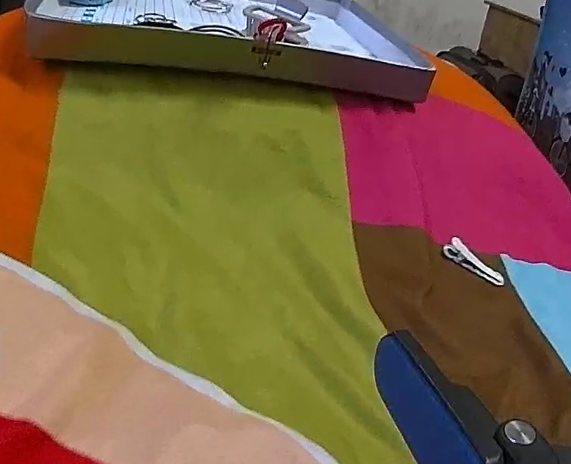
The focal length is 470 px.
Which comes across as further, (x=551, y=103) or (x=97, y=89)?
(x=551, y=103)

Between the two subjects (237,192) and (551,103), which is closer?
(237,192)

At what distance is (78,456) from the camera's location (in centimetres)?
15.3

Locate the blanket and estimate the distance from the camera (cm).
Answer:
(193,205), 29.9 cm

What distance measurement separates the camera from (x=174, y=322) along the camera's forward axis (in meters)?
0.243

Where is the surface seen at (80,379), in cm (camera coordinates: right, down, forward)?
(-8.7, 6.7, 18.3)

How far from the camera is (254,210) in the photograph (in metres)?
0.310

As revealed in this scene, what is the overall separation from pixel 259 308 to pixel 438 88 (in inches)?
12.73

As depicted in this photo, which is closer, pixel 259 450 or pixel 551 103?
pixel 259 450

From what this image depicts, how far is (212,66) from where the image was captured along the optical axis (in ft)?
1.075

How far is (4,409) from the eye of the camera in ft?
0.501

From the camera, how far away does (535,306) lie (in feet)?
1.060

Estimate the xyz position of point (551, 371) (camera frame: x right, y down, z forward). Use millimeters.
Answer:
(183, 93, 267)

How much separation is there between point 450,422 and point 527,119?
53.25 inches

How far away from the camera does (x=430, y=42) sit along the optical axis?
227.3 centimetres

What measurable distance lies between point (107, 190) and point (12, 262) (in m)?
0.092

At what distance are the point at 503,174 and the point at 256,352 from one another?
304 millimetres

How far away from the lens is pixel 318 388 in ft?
0.778
